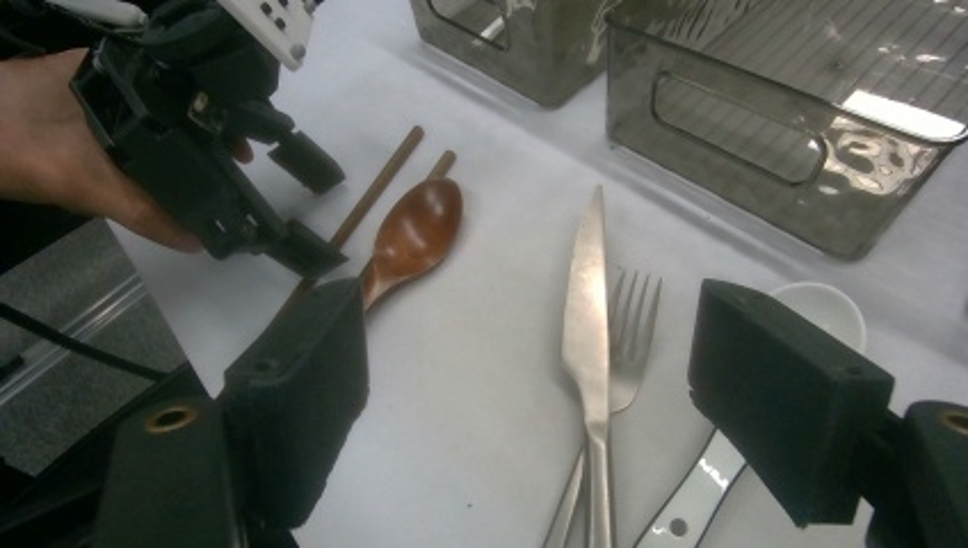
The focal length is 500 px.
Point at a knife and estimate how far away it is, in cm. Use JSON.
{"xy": [585, 302], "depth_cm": 22.8}
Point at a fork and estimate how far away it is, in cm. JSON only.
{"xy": [631, 334], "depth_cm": 23.3}
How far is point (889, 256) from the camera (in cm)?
23.1
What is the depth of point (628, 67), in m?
0.250
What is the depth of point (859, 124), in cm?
18.3
